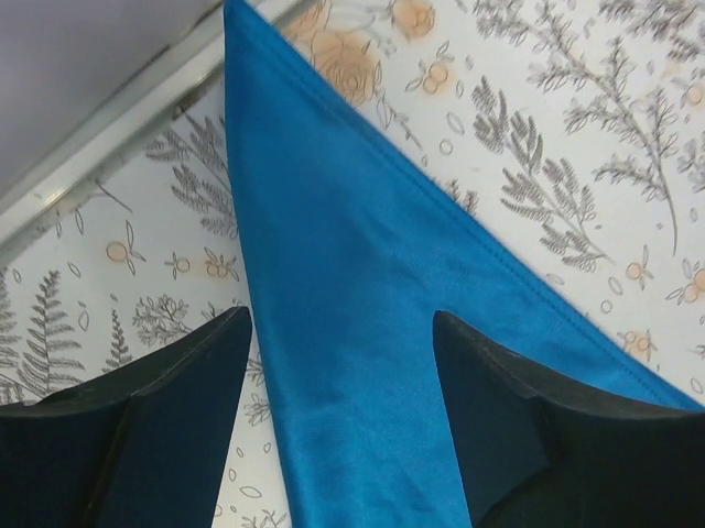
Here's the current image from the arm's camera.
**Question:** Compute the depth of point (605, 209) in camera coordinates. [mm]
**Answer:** Approximately 210 millimeters.

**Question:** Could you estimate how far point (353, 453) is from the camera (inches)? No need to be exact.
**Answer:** Around 8 inches.

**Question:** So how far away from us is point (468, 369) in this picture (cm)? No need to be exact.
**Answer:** I'd say 11 centimeters.

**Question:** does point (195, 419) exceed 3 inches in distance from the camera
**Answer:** Yes

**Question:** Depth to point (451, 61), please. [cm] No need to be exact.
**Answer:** Roughly 19 centimeters.

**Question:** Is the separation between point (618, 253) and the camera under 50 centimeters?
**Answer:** Yes

